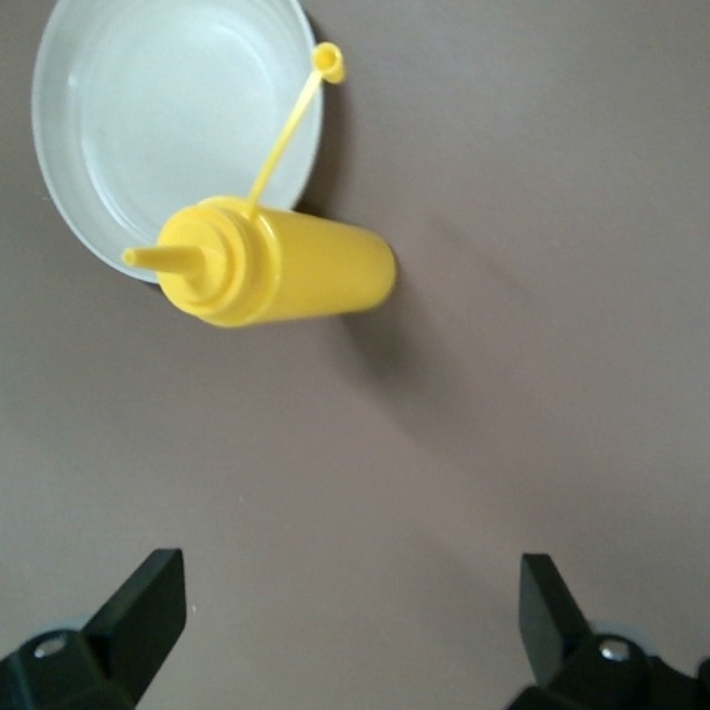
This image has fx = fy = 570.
From the end effector fingertips to the yellow squeeze bottle it is 105 millimeters.
